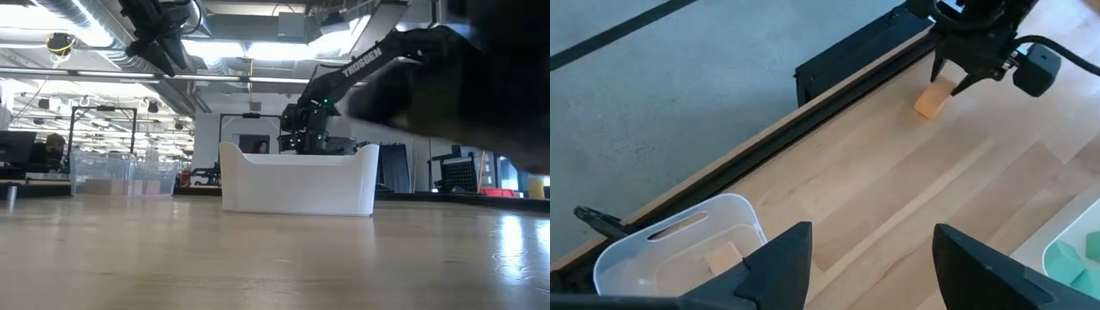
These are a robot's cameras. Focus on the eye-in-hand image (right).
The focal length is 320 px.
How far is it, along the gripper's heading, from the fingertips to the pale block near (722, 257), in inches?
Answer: 7.5 inches.
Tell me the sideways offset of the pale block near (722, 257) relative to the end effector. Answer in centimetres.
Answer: Close to 13.5 centimetres to the left.
